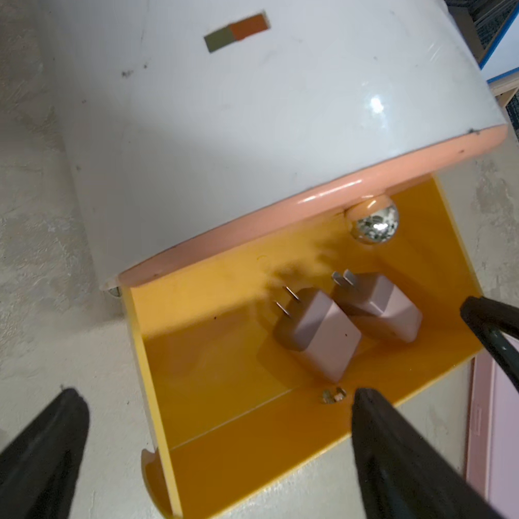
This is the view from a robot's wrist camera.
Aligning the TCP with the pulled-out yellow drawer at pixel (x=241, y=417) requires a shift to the right.
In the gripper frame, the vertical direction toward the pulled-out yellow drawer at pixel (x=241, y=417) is down.
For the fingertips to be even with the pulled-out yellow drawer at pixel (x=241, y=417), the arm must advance 8 centimeters.
